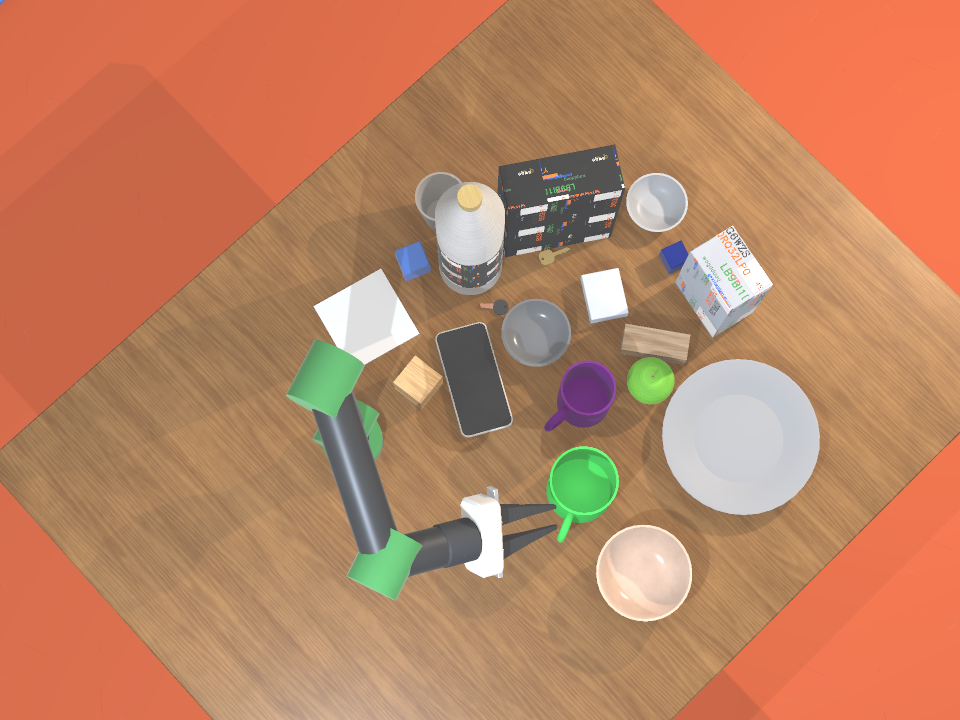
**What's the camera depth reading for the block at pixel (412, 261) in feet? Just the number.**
7.1

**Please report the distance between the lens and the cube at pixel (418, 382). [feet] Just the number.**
7.0

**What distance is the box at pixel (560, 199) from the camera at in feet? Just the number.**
6.5

